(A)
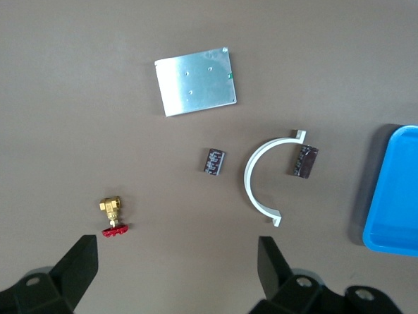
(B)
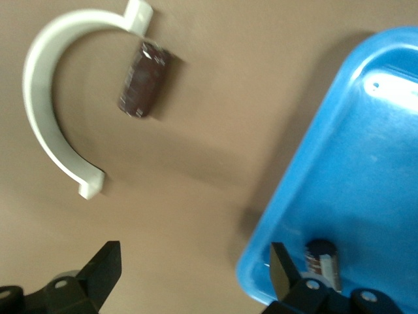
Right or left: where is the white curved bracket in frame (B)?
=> Left
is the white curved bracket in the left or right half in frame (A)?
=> Right
